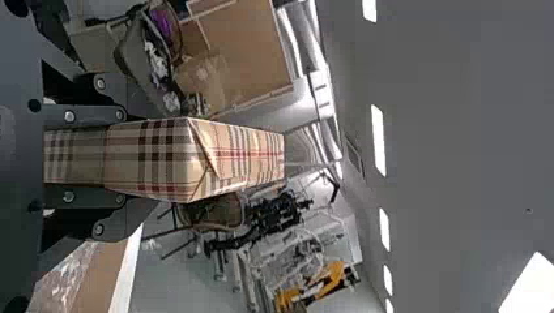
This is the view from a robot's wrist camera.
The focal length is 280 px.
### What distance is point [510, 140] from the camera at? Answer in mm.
1990 millimeters

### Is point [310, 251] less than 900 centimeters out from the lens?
yes

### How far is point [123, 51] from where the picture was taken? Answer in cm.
118.0 centimeters

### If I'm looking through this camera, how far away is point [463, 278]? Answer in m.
3.437 meters

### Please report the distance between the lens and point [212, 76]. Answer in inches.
72.4 inches

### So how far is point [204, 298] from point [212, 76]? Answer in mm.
2274 millimeters

